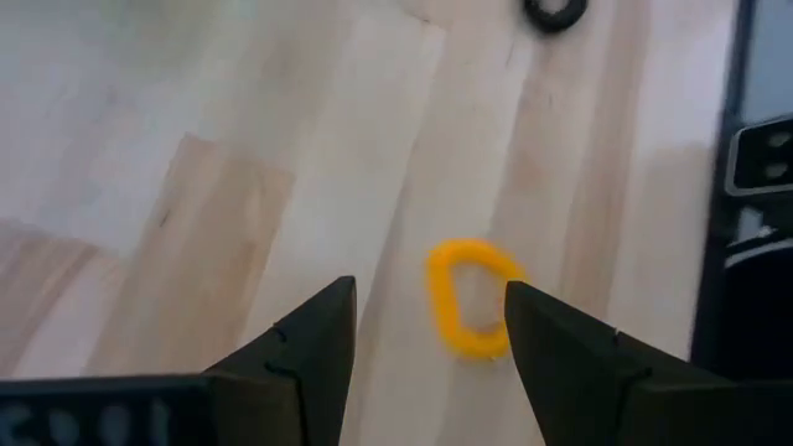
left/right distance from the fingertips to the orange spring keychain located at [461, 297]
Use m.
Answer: 0.017 metres to the right
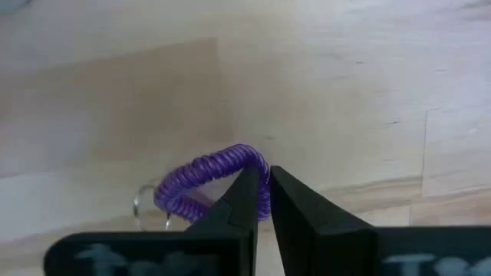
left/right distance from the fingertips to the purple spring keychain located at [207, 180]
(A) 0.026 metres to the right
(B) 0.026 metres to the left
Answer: (B)
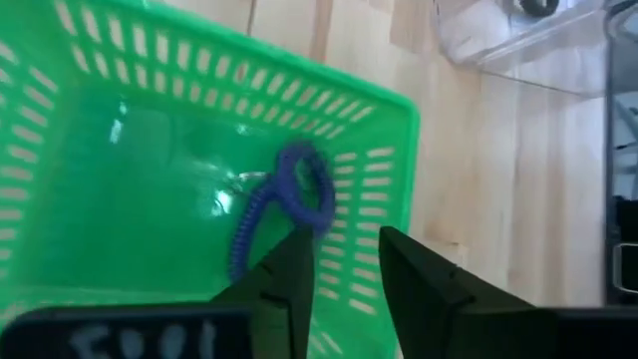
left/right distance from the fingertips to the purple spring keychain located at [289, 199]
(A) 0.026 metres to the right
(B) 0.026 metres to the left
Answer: (B)
